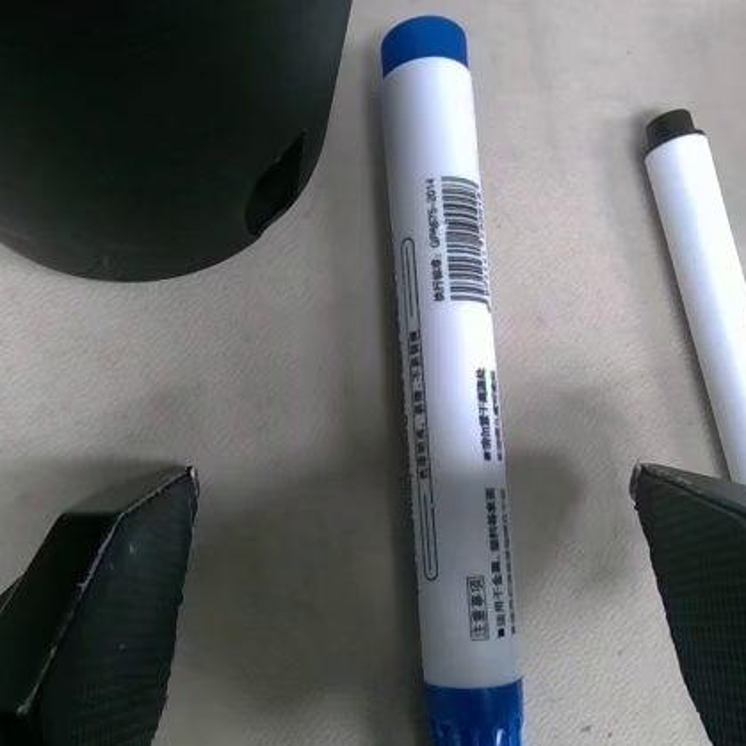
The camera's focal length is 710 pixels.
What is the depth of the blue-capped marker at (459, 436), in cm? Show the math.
Real size ~ 1.4 cm
Edges: (406, 440), (500, 433)
Size in the image = sqrt((500 - 406)**2 + (440 - 433)**2) = 94 px
Depth = focal length * real size / size in the image = 710 * 1.4 / 94 = 10.6 cm
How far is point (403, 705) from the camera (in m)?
0.10
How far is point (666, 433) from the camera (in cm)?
11.5
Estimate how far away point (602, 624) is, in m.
0.10
